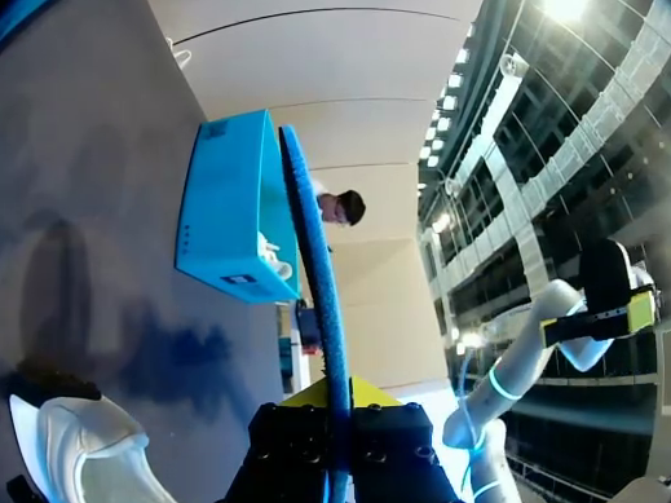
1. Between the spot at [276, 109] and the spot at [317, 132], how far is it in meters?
distance from the spot at [317, 132] to the spot at [276, 109] is roughly 0.42 m
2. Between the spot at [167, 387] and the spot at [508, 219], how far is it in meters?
distance from the spot at [508, 219] to the spot at [167, 387] is roughly 5.94 m
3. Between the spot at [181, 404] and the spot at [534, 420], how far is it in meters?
distance from the spot at [534, 420] to the spot at [181, 404] is roughly 6.20 m
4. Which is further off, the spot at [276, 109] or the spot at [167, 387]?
Seen from the camera, of the spot at [276, 109] and the spot at [167, 387] the further one is the spot at [276, 109].
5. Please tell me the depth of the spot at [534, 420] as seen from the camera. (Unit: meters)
By my estimate, the spot at [534, 420] is 3.59 m from the camera.
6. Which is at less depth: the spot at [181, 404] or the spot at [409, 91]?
The spot at [181, 404] and the spot at [409, 91] differ in depth, and the closer of them is the spot at [181, 404].
